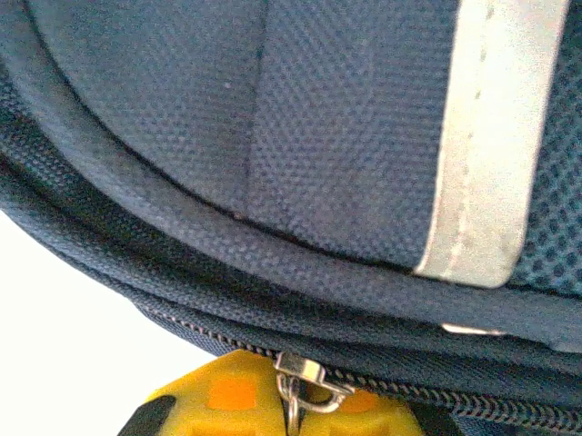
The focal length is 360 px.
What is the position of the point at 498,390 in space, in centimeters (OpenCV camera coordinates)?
(4.1, 3.4, 6.9)

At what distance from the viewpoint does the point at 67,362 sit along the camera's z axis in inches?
7.36

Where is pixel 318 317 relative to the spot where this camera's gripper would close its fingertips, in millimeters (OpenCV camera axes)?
(4, -17, -27)

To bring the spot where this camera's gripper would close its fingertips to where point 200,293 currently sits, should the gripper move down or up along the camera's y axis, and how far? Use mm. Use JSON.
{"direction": "up", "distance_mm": 21}

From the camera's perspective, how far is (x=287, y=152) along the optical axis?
6.2 centimetres

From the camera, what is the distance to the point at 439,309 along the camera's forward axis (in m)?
0.061

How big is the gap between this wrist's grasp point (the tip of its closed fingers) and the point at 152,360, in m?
0.115

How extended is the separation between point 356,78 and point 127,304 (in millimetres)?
162

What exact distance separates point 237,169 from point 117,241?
0.089 ft

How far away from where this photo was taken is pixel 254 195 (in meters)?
0.064

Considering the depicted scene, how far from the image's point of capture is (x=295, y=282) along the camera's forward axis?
0.062 m

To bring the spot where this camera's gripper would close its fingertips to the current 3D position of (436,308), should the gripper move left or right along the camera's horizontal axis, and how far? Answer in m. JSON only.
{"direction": "right", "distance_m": 0.024}

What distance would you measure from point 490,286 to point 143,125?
0.066m

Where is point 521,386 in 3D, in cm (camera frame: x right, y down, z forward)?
(4.5, 3.3, 7.0)

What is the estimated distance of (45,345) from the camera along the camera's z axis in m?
0.188

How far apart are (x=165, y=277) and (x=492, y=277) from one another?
0.059m

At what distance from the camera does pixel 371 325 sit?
6.6 cm

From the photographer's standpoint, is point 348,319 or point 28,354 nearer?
point 348,319

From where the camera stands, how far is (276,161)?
0.206ft

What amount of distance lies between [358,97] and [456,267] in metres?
0.033

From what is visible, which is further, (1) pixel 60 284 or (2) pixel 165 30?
(1) pixel 60 284

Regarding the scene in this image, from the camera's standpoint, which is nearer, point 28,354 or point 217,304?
point 217,304

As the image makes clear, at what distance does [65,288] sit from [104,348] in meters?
0.036

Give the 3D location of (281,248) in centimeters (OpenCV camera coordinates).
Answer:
(-0.2, 0.5, 6.2)

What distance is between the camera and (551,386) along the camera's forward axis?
0.069 meters
